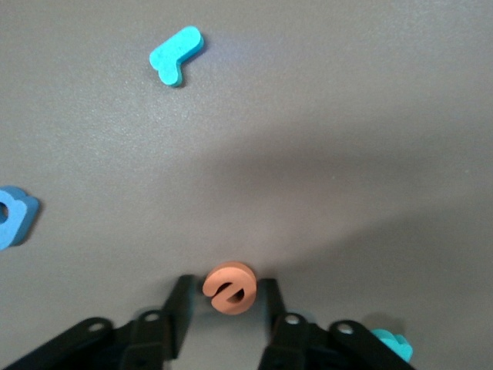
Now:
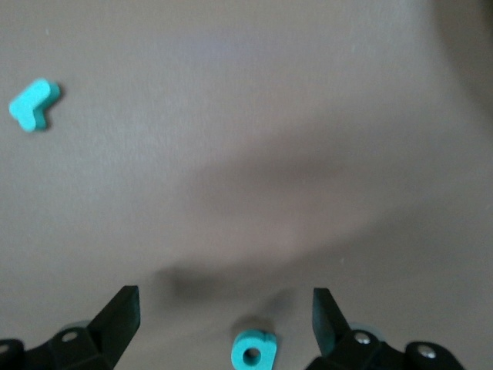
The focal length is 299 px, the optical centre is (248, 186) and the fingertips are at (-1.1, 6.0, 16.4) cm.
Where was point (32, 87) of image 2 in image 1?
[180, 36]
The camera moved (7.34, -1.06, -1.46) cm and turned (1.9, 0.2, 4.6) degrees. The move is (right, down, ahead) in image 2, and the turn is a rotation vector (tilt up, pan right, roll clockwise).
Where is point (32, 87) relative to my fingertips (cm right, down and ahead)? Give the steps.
Same point in image 1: (180, 36)
Lens distortion: small
With the camera's turn undone = (180, 36) rotated by (-1.9, -0.2, -4.6) degrees = (169, 54)
Shift in x = 169 - 32 = 137 px
Pixels from centre = 169 - 248 = -79 px
Depth = (focal length · move right - pixels from centre · move ahead) / shift = (299 · 7.34 - (-79) · (-1.46)) / 137 = (2194.66 - 115.34) / 137 = 2079.32 / 137 = 15.2 cm
Right of the camera = (x - centre x) · depth / focal length = (32 - 248) · 15.2 / 299 = -11.0 cm
Down from the camera = (y - centre y) · depth / focal length = (87 - 186) · 15.2 / 299 = -5.0 cm
Offset = (right, down, depth) - fingertips = (-11.0, -5.0, 15.2) - (-1.1, 6.0, 16.4) = (-9.9, -11.0, -1.2) cm
Would closing now pinch that exact spot? no
